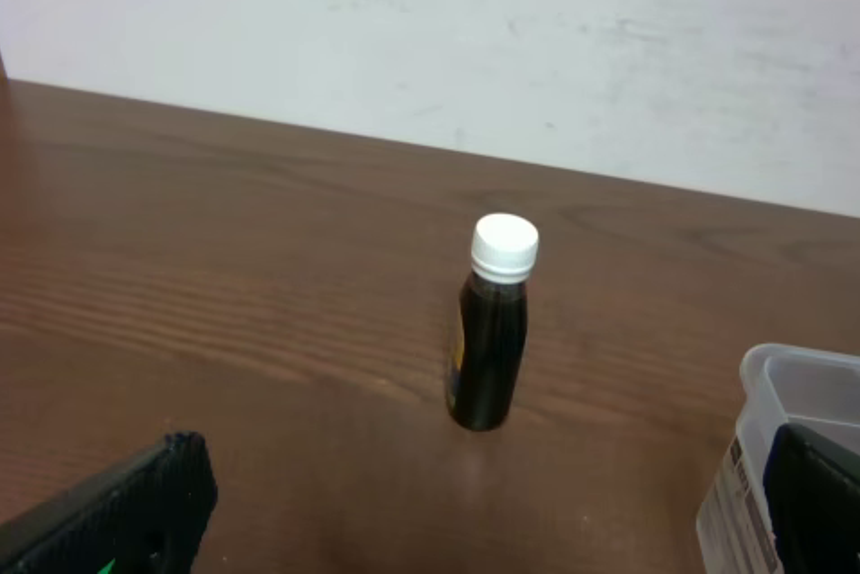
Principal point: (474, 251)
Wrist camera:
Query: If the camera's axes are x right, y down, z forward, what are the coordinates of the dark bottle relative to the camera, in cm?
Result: (1.2, -0.4, 26.0)
